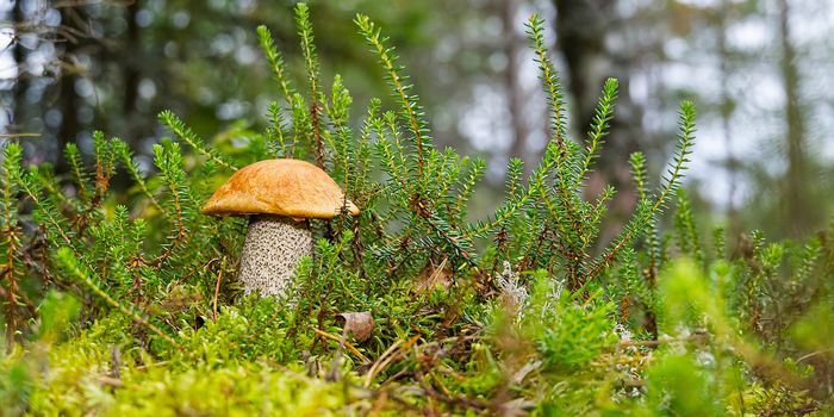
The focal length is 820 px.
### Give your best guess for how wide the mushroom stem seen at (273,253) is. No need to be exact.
That'd be about 3 cm.

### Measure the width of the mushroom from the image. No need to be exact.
It's about 8 cm across.

